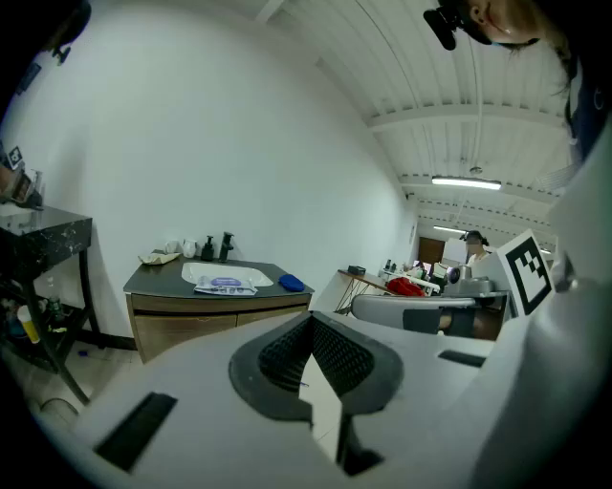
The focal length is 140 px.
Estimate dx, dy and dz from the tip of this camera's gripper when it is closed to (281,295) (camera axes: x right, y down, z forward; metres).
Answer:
(-0.124, 0.184, 0.511)

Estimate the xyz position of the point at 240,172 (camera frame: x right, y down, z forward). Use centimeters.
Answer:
(-41.9, -44.4, 80.2)

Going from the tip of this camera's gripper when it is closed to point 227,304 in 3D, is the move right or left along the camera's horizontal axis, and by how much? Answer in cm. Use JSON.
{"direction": "left", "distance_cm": 30.0}

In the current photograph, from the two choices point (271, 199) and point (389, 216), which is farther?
point (389, 216)

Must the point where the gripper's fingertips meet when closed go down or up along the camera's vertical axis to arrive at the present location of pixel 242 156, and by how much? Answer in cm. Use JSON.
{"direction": "up", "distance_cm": 60.2}

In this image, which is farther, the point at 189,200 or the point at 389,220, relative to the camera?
the point at 389,220

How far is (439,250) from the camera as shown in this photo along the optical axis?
12.743 ft

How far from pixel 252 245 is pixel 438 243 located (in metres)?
5.669

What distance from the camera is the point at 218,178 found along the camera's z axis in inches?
28.64

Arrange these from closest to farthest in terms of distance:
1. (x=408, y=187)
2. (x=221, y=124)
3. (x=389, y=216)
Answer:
(x=221, y=124) < (x=389, y=216) < (x=408, y=187)

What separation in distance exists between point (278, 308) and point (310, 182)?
99.8 cm

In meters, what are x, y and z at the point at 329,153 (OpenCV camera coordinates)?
(0.210, -0.862, 1.240)

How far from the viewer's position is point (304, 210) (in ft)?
3.933

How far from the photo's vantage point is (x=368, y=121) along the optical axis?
5.275 ft

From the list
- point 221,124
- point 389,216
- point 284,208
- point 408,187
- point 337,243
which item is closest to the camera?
point 221,124

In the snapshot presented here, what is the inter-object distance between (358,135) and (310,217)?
4.217 ft

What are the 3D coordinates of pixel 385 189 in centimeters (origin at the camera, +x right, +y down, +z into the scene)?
(135.7, -93.1, 223.5)

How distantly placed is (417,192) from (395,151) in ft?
6.245

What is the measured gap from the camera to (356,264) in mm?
1985

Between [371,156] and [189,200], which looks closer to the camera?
[189,200]

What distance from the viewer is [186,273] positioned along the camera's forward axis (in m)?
0.540

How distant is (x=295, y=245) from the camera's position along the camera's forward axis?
122.0 cm

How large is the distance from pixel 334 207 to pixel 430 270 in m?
4.636

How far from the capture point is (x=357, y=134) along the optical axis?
4.815 feet

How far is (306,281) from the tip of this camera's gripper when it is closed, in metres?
1.330

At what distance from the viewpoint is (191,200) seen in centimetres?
66.0

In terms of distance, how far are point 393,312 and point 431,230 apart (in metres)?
5.754
